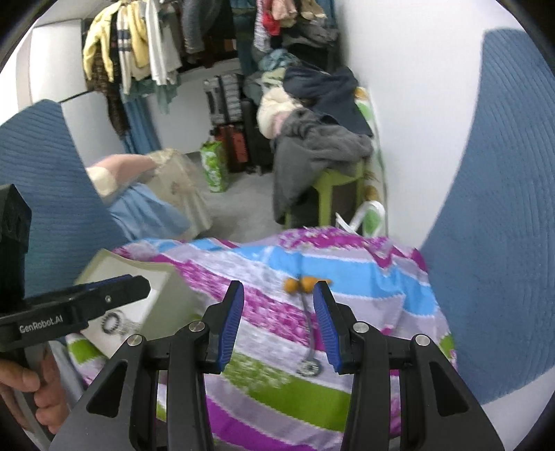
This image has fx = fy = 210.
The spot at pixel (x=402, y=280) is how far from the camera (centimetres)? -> 29.6 centimetres
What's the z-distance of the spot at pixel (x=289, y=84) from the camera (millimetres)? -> 890 millimetres
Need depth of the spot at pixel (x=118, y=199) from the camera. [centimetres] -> 49.0 centimetres
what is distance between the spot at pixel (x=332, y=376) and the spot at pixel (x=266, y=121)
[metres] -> 1.205 metres
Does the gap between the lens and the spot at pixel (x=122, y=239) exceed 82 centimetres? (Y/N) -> N
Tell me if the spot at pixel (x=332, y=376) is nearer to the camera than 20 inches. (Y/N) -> Y
